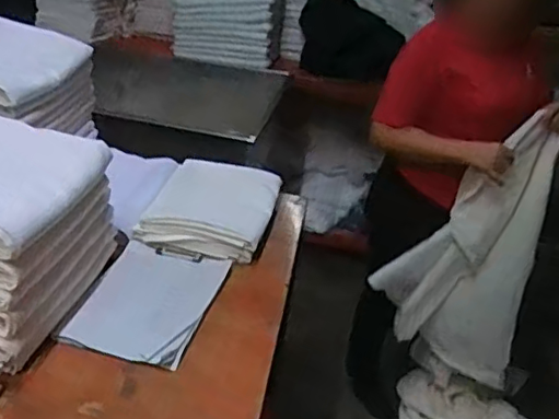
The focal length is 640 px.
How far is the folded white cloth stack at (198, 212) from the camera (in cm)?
139.9
